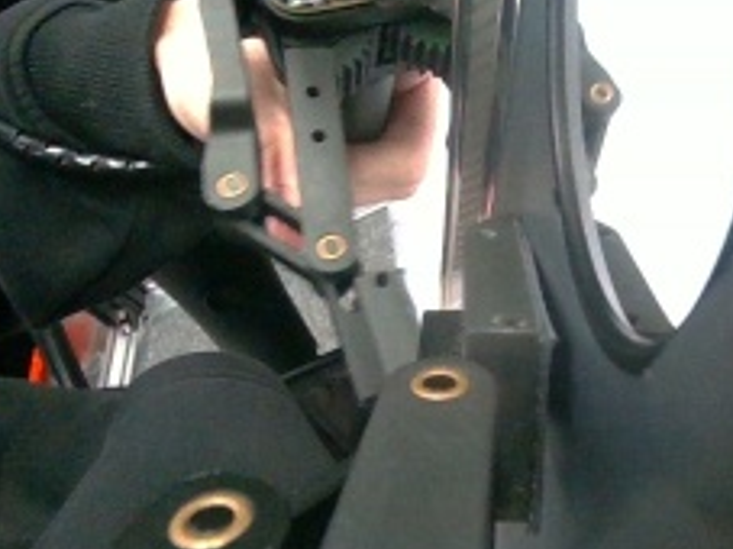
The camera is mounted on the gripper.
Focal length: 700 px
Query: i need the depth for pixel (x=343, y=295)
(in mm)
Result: about 153 mm
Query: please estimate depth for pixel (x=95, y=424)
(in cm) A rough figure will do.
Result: about 32 cm
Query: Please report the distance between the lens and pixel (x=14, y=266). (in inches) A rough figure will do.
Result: about 12 in
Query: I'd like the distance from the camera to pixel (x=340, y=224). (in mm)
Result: about 152 mm
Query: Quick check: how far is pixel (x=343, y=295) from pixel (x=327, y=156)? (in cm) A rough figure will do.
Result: about 3 cm
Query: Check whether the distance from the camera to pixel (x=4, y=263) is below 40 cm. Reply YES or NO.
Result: YES
